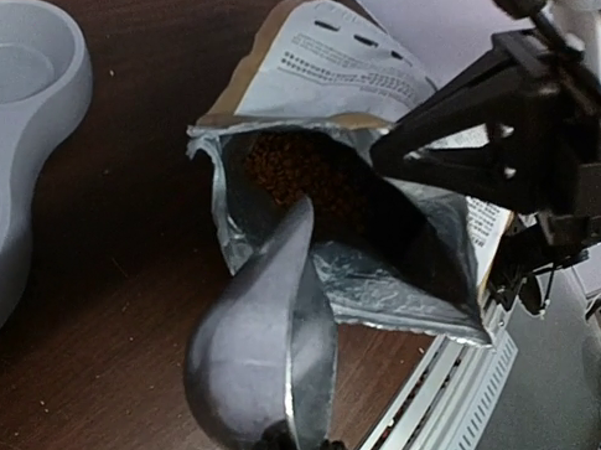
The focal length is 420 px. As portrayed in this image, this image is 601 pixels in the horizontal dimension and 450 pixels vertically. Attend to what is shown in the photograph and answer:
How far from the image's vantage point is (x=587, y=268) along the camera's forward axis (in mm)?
687

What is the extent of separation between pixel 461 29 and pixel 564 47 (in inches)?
24.49

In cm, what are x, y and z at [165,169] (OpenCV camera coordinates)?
(-11.7, -4.9, 34.7)

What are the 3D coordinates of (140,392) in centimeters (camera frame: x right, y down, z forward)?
(-11.2, 11.6, 26.0)

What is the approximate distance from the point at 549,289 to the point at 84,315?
2.174 feet

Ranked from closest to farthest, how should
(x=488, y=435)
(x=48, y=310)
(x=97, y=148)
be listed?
(x=48, y=310)
(x=97, y=148)
(x=488, y=435)

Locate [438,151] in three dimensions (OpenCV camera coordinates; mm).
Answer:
(65, -35, 188)

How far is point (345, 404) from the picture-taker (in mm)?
338

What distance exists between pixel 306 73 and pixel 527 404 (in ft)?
1.65

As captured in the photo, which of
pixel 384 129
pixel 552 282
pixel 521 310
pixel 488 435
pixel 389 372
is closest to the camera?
pixel 384 129

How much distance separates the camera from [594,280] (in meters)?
0.69

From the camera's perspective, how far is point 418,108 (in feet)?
0.59

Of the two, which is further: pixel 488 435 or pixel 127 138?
pixel 488 435

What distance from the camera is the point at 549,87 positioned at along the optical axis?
0.445 feet

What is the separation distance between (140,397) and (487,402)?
1.272ft

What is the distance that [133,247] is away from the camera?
30.3cm

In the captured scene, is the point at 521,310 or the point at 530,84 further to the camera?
the point at 521,310

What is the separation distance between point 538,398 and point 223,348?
0.57 m

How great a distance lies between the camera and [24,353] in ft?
0.75

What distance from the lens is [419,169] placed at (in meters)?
0.18

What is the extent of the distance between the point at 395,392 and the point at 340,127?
0.28m

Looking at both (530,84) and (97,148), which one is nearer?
(530,84)

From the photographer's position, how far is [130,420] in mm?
247
